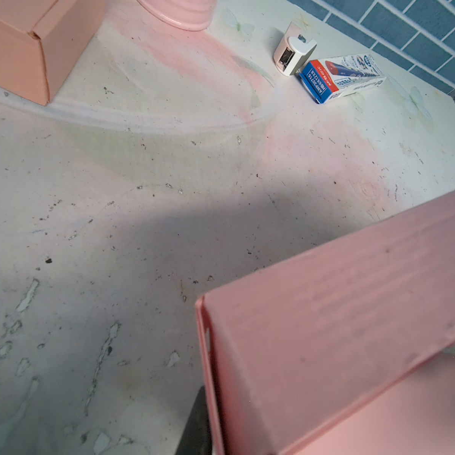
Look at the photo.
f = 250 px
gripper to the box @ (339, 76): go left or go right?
right
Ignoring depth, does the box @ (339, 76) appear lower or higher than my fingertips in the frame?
higher
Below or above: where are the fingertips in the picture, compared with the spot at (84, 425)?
above
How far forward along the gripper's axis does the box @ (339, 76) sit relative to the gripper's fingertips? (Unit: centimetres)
33.9 centimetres
